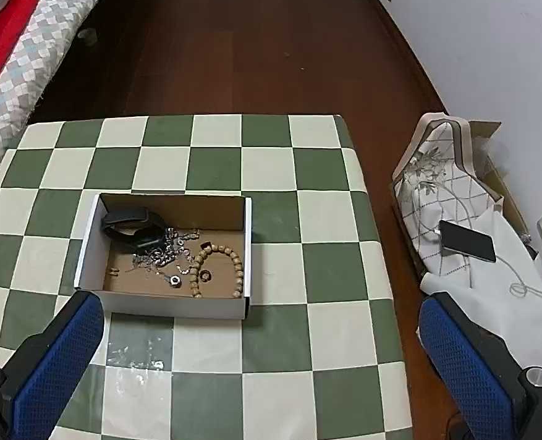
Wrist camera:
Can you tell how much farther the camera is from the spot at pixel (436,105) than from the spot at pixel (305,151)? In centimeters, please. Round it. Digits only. 68
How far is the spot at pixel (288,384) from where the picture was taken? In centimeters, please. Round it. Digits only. 38
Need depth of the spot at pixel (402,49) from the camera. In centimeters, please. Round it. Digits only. 144
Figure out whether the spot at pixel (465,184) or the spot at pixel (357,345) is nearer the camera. spot at pixel (357,345)
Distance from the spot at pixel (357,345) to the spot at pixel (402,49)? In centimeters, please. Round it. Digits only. 142
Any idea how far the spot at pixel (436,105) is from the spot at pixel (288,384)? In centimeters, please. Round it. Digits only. 118
